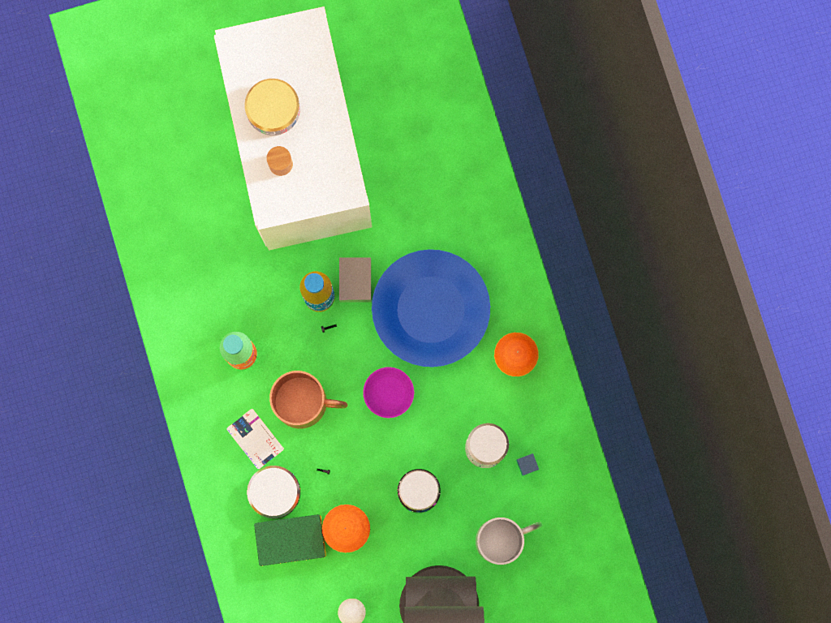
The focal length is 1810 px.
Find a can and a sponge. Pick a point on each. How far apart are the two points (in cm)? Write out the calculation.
Can: pixel (487, 445), depth: about 285.5 cm
Sponge: pixel (290, 539), depth: about 292.1 cm
Difference in the image plane: about 35.2 cm
Depth difference = 292.1 - 285.5 = 6.6 cm
Straight-line distance = sqrt(difference in the image plane^2 + depth difference^2) = sqrt(35.2^2 + 6.6^2) = 35.8 cm
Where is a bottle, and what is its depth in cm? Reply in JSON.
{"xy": [238, 350], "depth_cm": 283.8}
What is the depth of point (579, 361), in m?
3.702
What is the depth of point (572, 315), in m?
3.715
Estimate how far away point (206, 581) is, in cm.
364.4
